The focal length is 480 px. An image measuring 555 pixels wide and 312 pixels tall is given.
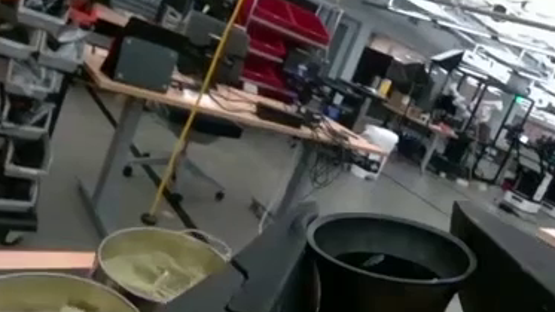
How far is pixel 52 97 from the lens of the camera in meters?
2.049

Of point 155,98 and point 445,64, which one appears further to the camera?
point 445,64

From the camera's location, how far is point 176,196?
10.510 feet

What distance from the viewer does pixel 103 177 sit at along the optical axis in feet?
8.509

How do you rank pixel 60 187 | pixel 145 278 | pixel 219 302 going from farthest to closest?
pixel 60 187, pixel 145 278, pixel 219 302

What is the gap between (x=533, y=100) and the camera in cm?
509.3

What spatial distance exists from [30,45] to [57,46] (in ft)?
0.322

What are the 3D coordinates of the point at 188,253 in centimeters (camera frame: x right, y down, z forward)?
(-5.3, 5.9, 30.0)

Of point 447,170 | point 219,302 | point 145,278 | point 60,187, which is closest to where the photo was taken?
point 219,302

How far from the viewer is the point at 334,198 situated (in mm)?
4281

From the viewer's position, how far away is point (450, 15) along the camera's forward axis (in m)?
5.413

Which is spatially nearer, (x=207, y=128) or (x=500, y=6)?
(x=207, y=128)

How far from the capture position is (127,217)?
2647 millimetres

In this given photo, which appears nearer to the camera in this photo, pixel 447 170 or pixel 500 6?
pixel 500 6

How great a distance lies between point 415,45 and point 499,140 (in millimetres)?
1521

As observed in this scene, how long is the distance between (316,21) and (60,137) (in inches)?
127.47

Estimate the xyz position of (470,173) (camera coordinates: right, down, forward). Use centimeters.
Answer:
(232.3, 20.8, 552.2)

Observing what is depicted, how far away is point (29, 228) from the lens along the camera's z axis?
2.112m

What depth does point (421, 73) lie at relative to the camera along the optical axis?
5597 millimetres

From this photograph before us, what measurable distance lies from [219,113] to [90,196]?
93.5 cm

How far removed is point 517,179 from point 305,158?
3.315 meters

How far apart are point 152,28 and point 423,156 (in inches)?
172.10

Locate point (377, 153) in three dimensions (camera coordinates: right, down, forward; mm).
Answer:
(667, -15, 3137)
